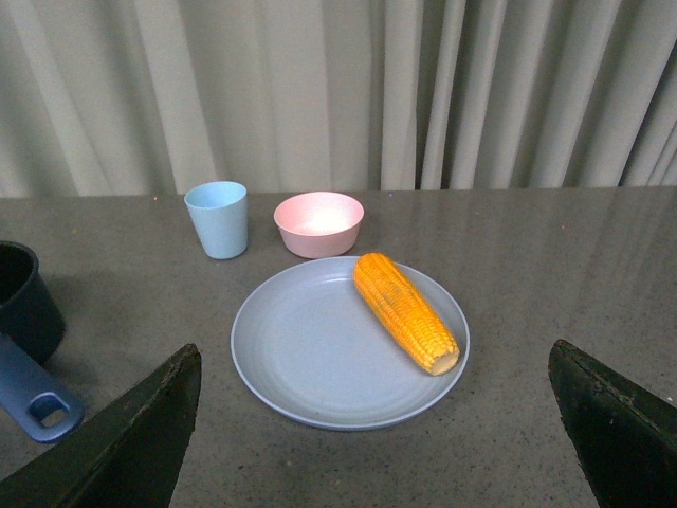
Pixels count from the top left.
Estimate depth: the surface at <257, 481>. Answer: 30.9 centimetres.
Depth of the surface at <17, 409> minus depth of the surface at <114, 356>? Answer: -15.2 centimetres.
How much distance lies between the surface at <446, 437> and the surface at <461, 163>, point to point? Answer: 49.0 centimetres.
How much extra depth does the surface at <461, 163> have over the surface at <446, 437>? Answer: 36.7 centimetres.
